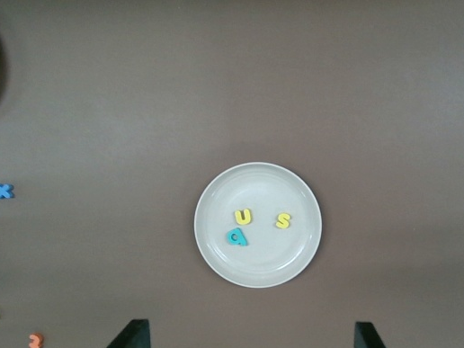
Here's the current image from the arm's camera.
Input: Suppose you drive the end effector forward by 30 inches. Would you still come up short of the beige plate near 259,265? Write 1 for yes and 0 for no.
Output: 0
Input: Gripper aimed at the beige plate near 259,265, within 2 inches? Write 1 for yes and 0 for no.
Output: 0
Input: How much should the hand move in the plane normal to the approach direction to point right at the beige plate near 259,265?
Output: left 0.6 inches, down 3.5 inches
